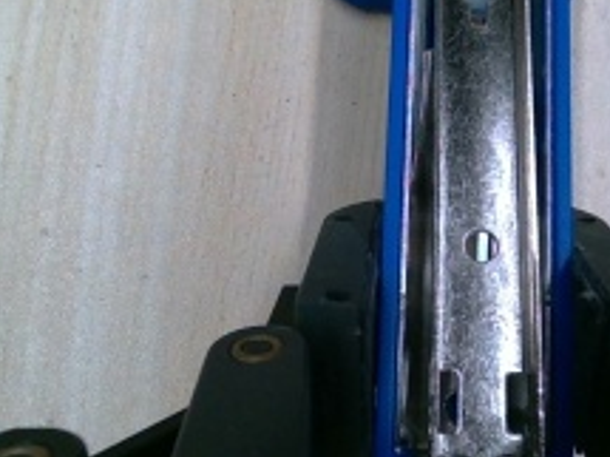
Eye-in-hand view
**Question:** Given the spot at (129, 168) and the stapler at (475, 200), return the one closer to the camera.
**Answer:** stapler at (475, 200)

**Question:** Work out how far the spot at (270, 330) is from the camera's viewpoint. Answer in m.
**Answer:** 0.074

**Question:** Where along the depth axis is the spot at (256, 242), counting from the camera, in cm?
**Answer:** 11.4

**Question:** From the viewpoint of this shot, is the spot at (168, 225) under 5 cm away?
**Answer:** no

